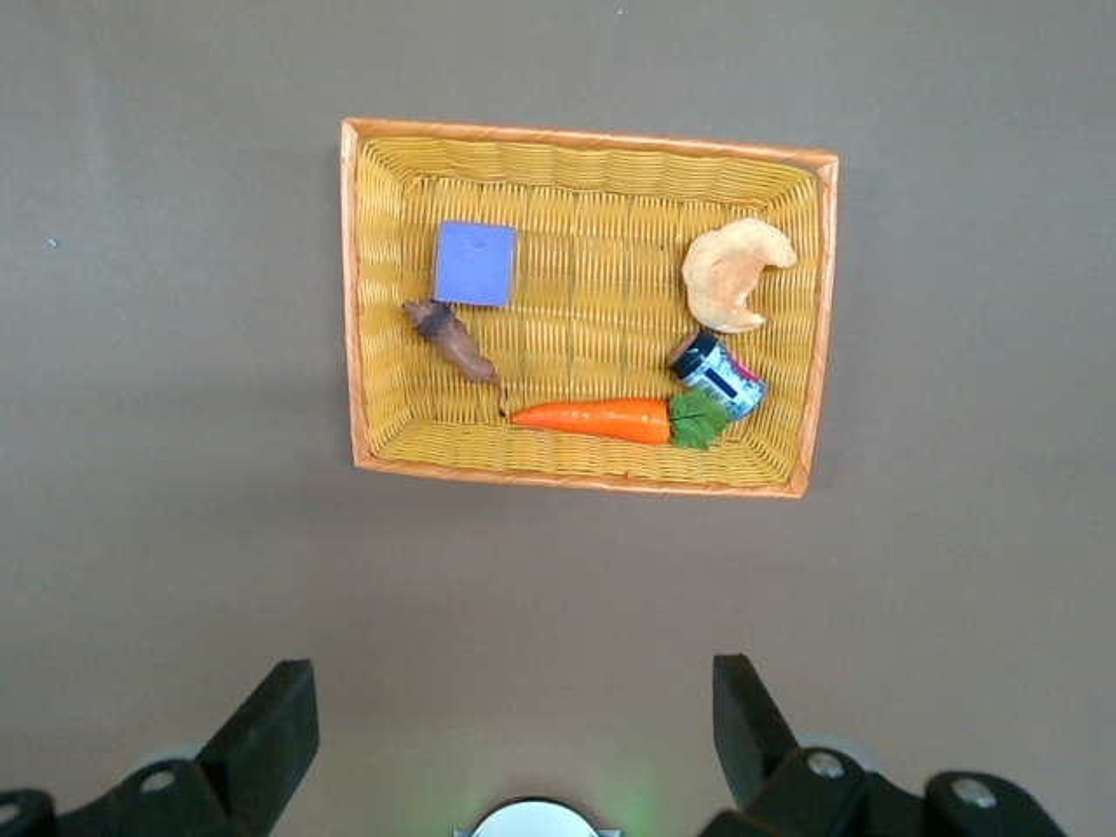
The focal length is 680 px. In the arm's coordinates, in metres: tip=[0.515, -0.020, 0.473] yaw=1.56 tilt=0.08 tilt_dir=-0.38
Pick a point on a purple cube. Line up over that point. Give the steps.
Purple cube: pixel (475, 251)
Going straight down, the gripper lands at: (560, 387)
Error right in the picture ~ -0.065 m
Error up in the picture ~ 0.119 m
Picture right, in the arm's axes = (cos(yaw), sin(yaw)) = (cos(1.56), sin(1.56)) = (0.011, 1.000)
Picture up, in the arm's axes = (-sin(yaw), cos(yaw)) = (-1.000, 0.011)
Move = error right * picture right + error up * picture up = -0.065 * (0.011, 1.000) + 0.119 * (-1.000, 0.011) = (-0.120, -0.064) m
Goal = tip + move = (0.515, -0.020) + (-0.120, -0.064) = (0.395, -0.084) m
Distance to move = sqrt((-0.120)**2 + (-0.064)**2) = 0.136 m
Lined up before moving (within 0.02 m)? 0.136 >= 0.02, so no
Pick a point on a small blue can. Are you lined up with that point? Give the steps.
Small blue can: pixel (703, 365)
Going straight down, the gripper lands at: (560, 387)
Error right in the picture ~ 0.123 m
Error up in the picture ~ 0.023 m
Picture right, in the arm's axes = (cos(yaw), sin(yaw)) = (cos(1.56), sin(1.56)) = (0.011, 1.000)
Picture up, in the arm's axes = (-sin(yaw), cos(yaw)) = (-1.000, 0.011)
Move = error right * picture right + error up * picture up = 0.123 * (0.011, 1.000) + 0.023 * (-1.000, 0.011) = (-0.022, 0.123) m
Goal = tip + move = (0.515, -0.020) + (-0.022, 0.123) = (0.493, 0.103) m
Distance to move = sqrt((-0.022)**2 + 0.123**2) = 0.125 m
Lined up (within 0.02 m)? 0.125 >= 0.02, so no
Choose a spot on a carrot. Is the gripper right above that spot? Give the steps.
Carrot: pixel (633, 419)
Going straight down, the gripper lands at: (560, 387)
Error right in the picture ~ 0.065 m
Error up in the picture ~ -0.025 m
Picture right, in the arm's axes = (cos(yaw), sin(yaw)) = (cos(1.56), sin(1.56)) = (0.011, 1.000)
Picture up, in the arm's axes = (-sin(yaw), cos(yaw)) = (-1.000, 0.011)
Move = error right * picture right + error up * picture up = 0.065 * (0.011, 1.000) + (-0.025) * (-1.000, 0.011) = (0.026, 0.065) m
Goal = tip + move = (0.515, -0.020) + (0.026, 0.065) = (0.541, 0.045) m
Distance to move = sqrt(0.026**2 + 0.065**2) = 0.070 m
Lined up (within 0.02 m)? 0.070 >= 0.02, so no
